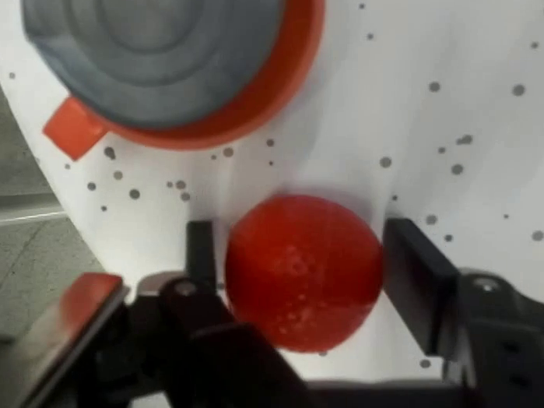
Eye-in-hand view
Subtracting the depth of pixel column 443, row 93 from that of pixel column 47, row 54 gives -6.7 cm.
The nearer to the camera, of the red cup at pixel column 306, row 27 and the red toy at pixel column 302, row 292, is the red cup.
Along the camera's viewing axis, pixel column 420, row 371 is 19.1 cm out.
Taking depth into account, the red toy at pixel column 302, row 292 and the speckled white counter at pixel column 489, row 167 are 6.5 cm apart.
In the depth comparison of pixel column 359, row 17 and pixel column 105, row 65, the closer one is pixel column 105, row 65.
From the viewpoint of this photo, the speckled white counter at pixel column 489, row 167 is 16.7 cm away.
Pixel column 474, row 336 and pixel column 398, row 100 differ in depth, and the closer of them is pixel column 474, row 336.
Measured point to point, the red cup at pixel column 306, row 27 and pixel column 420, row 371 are 12.4 cm apart.
